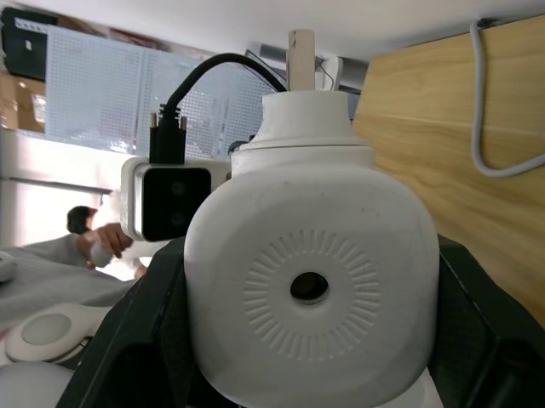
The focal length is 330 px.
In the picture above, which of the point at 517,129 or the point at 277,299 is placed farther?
the point at 517,129

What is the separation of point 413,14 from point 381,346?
1.481 ft

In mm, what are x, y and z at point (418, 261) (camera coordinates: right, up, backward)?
(32, -12, -71)

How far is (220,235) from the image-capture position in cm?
7.0

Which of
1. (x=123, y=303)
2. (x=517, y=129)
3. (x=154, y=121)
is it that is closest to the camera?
(x=123, y=303)

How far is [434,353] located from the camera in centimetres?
7.6

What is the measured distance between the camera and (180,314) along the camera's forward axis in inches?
2.78

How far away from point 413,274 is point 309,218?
0.026 metres

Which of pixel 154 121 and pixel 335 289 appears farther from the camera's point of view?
pixel 154 121

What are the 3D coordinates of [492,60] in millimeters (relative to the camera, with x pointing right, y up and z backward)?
(226, 146, -332)

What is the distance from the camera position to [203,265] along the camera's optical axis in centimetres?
7.1

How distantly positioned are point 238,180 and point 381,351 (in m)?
0.049

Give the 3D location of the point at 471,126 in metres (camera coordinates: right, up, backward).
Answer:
(0.212, 0.082, -0.346)

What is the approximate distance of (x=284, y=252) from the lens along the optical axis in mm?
72

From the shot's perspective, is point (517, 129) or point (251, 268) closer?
point (251, 268)

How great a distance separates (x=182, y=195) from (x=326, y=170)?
0.427 feet

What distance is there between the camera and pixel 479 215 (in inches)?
12.51

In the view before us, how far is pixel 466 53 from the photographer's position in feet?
1.207

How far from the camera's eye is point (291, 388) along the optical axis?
0.242 feet

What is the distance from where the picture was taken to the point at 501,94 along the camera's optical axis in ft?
1.032

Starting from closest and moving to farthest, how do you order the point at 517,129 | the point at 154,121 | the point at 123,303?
1. the point at 123,303
2. the point at 154,121
3. the point at 517,129

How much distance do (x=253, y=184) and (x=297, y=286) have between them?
2.6 cm

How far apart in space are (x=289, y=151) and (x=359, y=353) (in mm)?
48
